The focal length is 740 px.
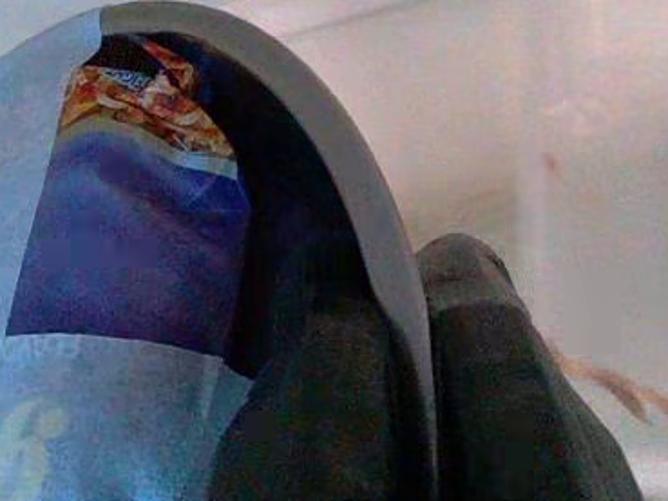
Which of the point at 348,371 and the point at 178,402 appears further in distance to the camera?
the point at 178,402

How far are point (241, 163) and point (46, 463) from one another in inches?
1.99

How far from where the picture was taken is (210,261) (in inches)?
4.11

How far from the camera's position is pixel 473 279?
7.9 centimetres

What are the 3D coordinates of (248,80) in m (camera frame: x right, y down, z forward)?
(-0.013, -0.025, 0.108)

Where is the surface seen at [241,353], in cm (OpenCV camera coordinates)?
(-1.2, 1.4, 9.9)

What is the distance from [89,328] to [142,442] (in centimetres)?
1.6

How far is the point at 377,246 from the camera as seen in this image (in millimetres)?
82

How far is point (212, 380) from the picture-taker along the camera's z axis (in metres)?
0.098

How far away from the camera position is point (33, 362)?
91mm

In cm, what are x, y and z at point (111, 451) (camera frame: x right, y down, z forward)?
(-2.6, 2.4, 8.8)

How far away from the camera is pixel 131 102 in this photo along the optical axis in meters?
0.114

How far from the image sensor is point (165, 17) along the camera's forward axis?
11.8cm

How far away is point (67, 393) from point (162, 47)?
5.8 centimetres

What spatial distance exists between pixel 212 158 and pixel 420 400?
0.190ft

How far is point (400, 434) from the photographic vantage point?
6.7 cm

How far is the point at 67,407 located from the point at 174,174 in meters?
0.037

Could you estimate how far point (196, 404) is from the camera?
9.5 centimetres

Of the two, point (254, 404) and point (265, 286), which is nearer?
point (254, 404)

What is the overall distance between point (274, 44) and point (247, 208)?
0.081ft
